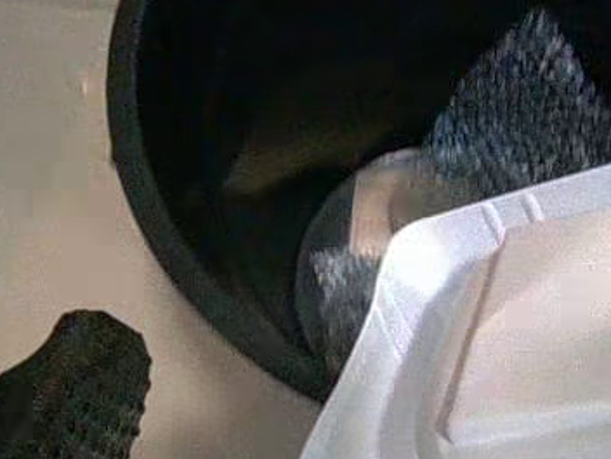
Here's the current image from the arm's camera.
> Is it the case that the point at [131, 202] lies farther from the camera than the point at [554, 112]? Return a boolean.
False
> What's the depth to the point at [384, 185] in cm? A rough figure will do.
44 cm
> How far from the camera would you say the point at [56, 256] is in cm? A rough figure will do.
48 cm
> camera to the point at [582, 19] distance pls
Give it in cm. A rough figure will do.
31 cm
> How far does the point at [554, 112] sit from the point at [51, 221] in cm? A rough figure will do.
34 cm
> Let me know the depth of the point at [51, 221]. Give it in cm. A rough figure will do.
49 cm
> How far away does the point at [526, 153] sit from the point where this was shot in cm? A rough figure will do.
34 cm
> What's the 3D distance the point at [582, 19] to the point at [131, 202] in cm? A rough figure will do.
22 cm
